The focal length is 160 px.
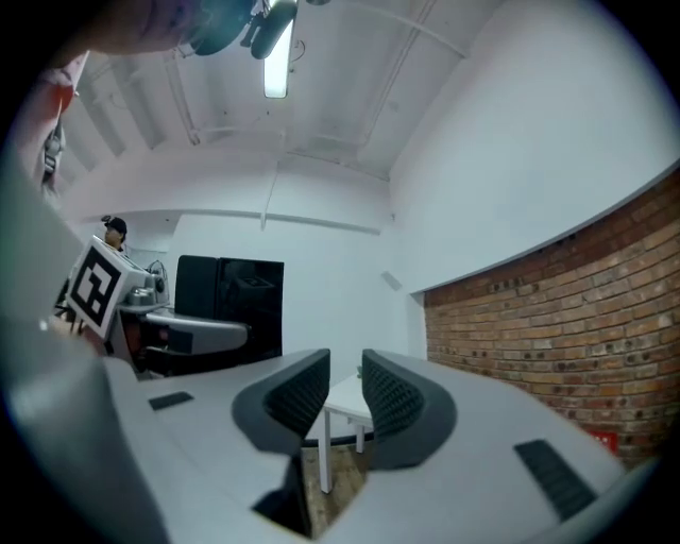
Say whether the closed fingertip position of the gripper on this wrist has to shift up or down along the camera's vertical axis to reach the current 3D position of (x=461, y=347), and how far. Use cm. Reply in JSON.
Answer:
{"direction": "down", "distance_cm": 52.4}

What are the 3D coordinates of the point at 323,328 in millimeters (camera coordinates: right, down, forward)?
(-184, 522, 1323)

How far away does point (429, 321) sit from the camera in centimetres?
132.3

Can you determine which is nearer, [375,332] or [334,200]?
[375,332]

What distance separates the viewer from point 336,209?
169.3 centimetres

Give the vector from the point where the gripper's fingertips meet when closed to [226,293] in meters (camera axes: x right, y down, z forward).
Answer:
(-0.112, -0.027, 0.032)

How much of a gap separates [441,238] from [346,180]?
4.530 feet

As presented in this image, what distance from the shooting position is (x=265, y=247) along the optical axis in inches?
55.97

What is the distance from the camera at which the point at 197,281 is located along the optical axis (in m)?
0.129

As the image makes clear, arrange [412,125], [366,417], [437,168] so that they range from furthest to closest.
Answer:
[412,125], [437,168], [366,417]

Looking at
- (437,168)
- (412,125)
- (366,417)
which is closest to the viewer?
(366,417)

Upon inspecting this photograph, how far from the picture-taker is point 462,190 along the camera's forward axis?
0.898 metres

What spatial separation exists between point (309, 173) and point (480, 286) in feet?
6.749

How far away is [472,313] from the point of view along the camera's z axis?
0.914 meters

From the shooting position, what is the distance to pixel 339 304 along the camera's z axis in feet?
4.683

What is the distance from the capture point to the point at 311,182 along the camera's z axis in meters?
1.740

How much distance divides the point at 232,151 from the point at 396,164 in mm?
2250

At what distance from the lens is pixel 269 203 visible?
1.522 metres

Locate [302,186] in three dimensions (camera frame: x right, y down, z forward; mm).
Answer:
(-488, -939, 1688)

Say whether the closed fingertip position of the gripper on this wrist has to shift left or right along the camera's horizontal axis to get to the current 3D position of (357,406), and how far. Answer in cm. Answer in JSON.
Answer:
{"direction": "right", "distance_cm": 6.0}

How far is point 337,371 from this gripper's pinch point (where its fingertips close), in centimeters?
138.9

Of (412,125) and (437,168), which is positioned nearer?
(437,168)

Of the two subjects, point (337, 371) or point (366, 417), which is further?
point (337, 371)

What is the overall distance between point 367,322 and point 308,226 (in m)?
1.108

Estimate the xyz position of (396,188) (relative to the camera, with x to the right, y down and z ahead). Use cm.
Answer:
(64.7, -99.5, 182.7)

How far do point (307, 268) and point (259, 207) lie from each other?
0.820 metres

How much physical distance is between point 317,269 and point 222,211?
118.5 centimetres
